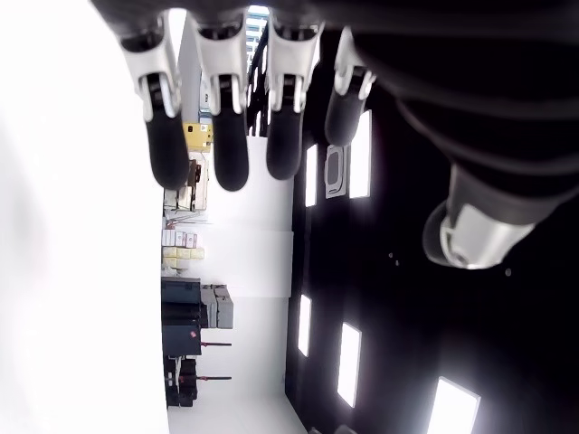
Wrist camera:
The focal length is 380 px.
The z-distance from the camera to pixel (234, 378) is 4.52 m.
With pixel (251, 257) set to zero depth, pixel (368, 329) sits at -1.13 m.
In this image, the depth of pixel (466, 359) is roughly 2.37 m.
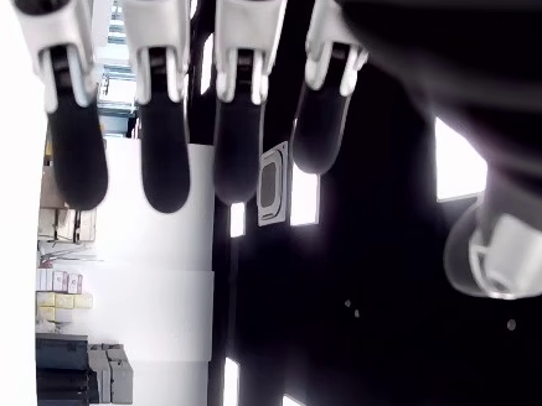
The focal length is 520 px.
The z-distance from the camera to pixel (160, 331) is 4.47 m.
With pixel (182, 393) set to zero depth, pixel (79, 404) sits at -1.38 m.
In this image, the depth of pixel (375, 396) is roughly 3.01 m.
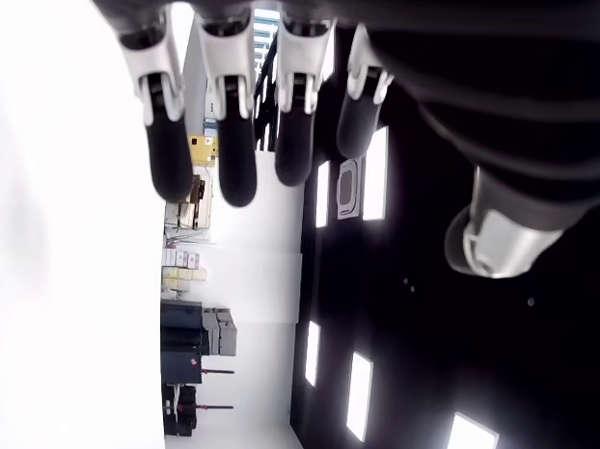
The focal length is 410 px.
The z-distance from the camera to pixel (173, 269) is 4.22 m.
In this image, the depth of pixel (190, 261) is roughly 4.29 m.
